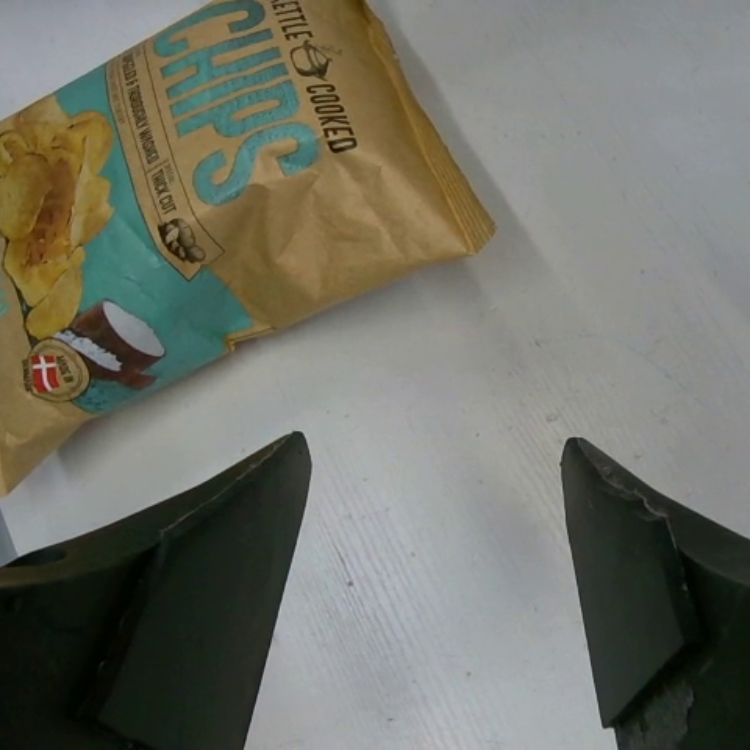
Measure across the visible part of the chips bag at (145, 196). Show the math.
Physical span: about 14.3 cm
Edges: (84, 76), (225, 351)
Span in the image = sqrt((225 - 84)^2 + (351 - 76)^2) = 309 px
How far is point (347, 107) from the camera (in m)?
0.259
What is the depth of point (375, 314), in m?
0.333
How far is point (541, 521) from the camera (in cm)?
30.7
